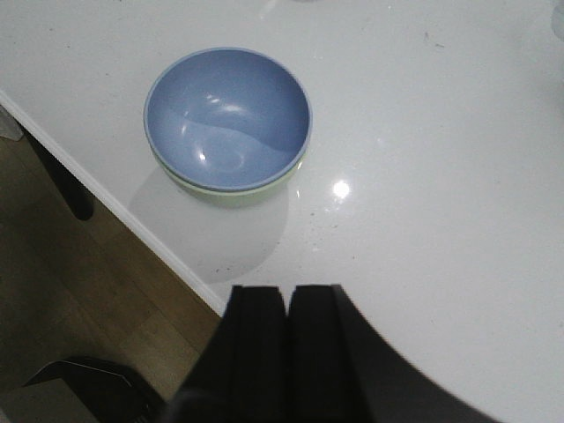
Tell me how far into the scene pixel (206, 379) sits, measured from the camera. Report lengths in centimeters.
Close to 7.8 centimeters.
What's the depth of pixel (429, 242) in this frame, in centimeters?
It's 38.6 centimeters away.
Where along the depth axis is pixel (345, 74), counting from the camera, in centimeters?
48.5 centimeters, roughly.
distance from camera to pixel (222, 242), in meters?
Somewhere near 0.372 meters.
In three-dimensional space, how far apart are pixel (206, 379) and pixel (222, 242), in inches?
Roughly 11.7 inches.
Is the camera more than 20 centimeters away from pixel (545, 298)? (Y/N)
Y.
